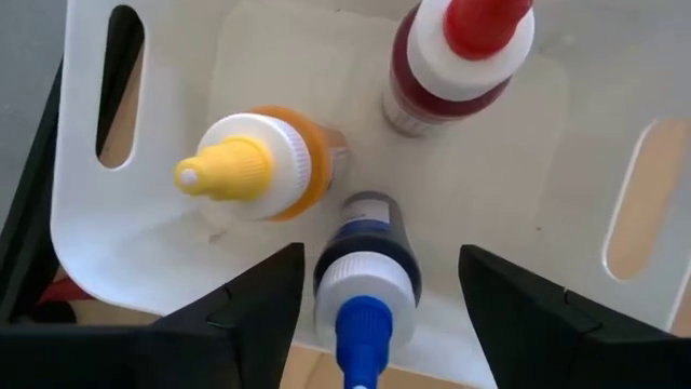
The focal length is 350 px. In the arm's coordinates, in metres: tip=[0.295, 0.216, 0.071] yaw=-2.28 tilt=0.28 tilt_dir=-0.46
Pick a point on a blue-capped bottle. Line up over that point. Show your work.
Blue-capped bottle: pixel (368, 282)
Where the gripper would land: (381, 258)
Error right in the image ≈ -0.004 m
Error up in the image ≈ 0.000 m
Image right, in the arm's axes = (cos(yaw), sin(yaw)) = (cos(-2.28), sin(-2.28)) = (-0.651, -0.759)
Image up, in the arm's axes = (-sin(yaw), cos(yaw)) = (0.759, -0.651)
Move = error right × image right + error up × image up = -0.004 × (-0.651, -0.759) + 0.000 × (0.759, -0.651) = (0.003, 0.003) m
Goal = tip + move = (0.295, 0.216) + (0.003, 0.003) = (0.298, 0.219) m
Length of the move = √(0.003² + 0.003²) = 0.004 m
Already lined up (within 0.02 m)? 0.004 < 0.02, so yes
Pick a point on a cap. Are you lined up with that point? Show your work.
Cap: pixel (481, 21)
Where the gripper would land: (381, 258)
Error right in the image ≈ 0.019 m
Error up in the image ≈ 0.057 m
Image right, in the arm's axes = (cos(yaw), sin(yaw)) = (cos(-2.28), sin(-2.28)) = (-0.651, -0.759)
Image up, in the arm's axes = (-sin(yaw), cos(yaw)) = (0.759, -0.651)
Move = error right × image right + error up × image up = 0.019 × (-0.651, -0.759) + 0.057 × (0.759, -0.651) = (0.031, -0.052) m
Goal = tip + move = (0.295, 0.216) + (0.031, -0.052) = (0.326, 0.164) m
Length of the move = √(0.031² + (-0.052)²) = 0.061 m
Lined up (within 0.02 m)? 0.061 ≥ 0.02, so no
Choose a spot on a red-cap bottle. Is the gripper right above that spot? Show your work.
Red-cap bottle: pixel (464, 38)
Where the gripper would land: (381, 258)
Error right in the image ≈ 0.017 m
Error up in the image ≈ 0.055 m
Image right, in the arm's axes = (cos(yaw), sin(yaw)) = (cos(-2.28), sin(-2.28)) = (-0.651, -0.759)
Image up, in the arm's axes = (-sin(yaw), cos(yaw)) = (0.759, -0.651)
Move = error right × image right + error up × image up = 0.017 × (-0.651, -0.759) + 0.055 × (0.759, -0.651) = (0.031, -0.049) m
Goal = tip + move = (0.295, 0.216) + (0.031, -0.049) = (0.326, 0.167) m
Length of the move = √(0.031² + (-0.049)²) = 0.058 m
Lined up (within 0.02 m)? 0.058 ≥ 0.02, so no
